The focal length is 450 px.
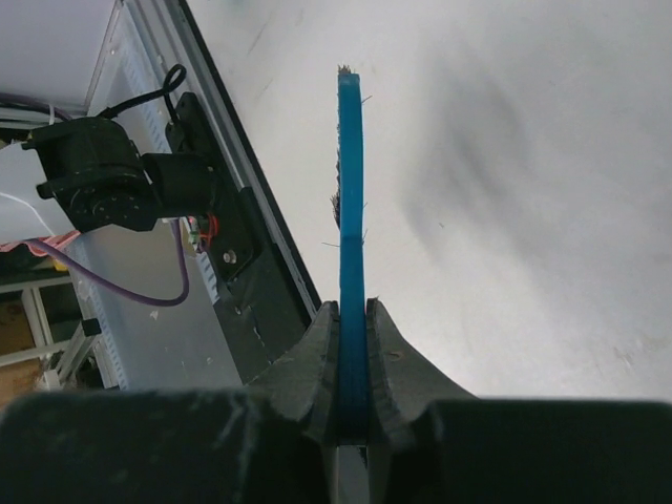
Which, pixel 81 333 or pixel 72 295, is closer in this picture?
pixel 81 333

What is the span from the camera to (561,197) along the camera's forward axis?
0.759ft

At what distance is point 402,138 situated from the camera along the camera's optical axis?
0.30 metres

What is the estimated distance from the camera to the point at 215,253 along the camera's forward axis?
0.47 meters

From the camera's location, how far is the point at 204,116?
1.538 feet

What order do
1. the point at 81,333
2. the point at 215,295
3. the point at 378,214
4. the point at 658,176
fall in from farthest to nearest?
the point at 81,333 → the point at 215,295 → the point at 378,214 → the point at 658,176

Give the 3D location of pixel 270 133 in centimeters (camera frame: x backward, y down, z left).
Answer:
(-39.6, -10.4, 5.8)

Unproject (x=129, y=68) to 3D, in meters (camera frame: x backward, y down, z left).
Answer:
(-0.583, -0.235, 0.264)

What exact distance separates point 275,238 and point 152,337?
314mm

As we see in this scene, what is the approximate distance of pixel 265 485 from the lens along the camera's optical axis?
3.4cm

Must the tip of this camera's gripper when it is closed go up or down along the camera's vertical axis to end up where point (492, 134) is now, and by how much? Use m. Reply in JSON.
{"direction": "up", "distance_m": 0.084}

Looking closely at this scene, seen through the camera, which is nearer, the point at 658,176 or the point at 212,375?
the point at 658,176

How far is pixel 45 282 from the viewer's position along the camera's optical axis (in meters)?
2.47

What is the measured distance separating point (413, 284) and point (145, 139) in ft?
1.41

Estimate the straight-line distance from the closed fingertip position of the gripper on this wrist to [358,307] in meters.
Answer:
0.03

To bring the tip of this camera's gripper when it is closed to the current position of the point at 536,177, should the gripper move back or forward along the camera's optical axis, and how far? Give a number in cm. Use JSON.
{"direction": "forward", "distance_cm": 9.0}

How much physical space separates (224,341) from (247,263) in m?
0.11

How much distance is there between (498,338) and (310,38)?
26.1 centimetres

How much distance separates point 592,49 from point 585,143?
0.146 feet

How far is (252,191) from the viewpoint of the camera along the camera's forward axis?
439mm

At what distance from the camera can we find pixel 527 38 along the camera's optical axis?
9.20 inches

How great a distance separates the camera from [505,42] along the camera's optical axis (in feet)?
0.80

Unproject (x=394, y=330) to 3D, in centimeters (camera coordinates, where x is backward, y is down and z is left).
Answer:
(-11.1, 1.9, -1.4)

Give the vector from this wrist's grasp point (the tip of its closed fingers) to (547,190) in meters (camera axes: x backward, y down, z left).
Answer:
(-0.086, -0.050, -0.109)

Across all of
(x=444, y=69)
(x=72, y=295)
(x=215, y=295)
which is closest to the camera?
(x=444, y=69)

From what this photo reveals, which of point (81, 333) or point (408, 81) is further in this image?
point (81, 333)

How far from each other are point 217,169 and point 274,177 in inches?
3.48
